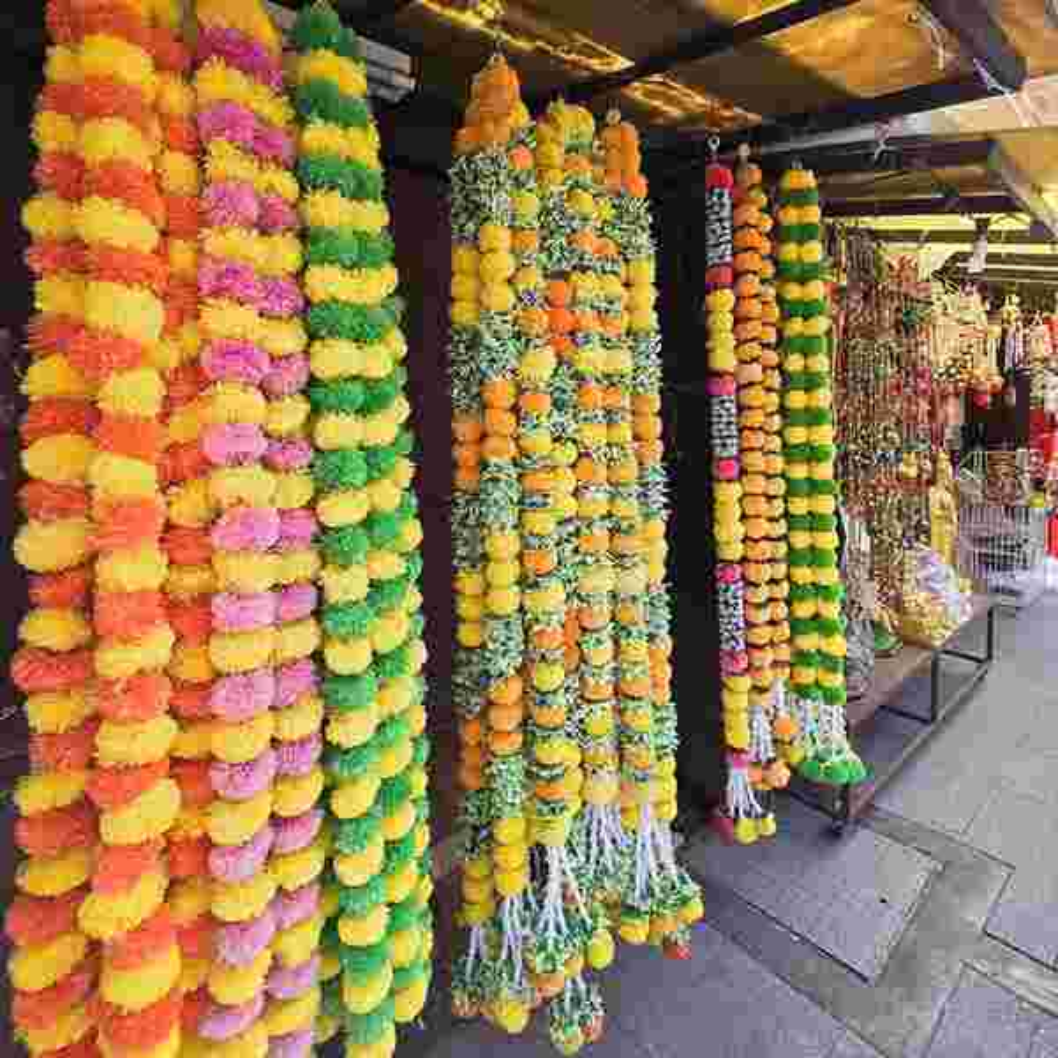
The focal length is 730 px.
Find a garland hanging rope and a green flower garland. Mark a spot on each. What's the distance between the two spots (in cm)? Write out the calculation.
Garland hanging rope: at (556, 566), depth ≈ 118.7 cm
Green flower garland: at (810, 492), depth ≈ 163.4 cm
Offset in the image plane ≈ 60.0 cm
Depth offset = 163.4 - 118.7 = 44.7 cm
Total distance = √(offset in the image plane² + depth offset²) = √(60.0² + 44.7²) = 74.8 cm
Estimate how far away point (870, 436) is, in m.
2.41
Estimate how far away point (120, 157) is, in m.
0.74
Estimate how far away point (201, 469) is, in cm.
82.6
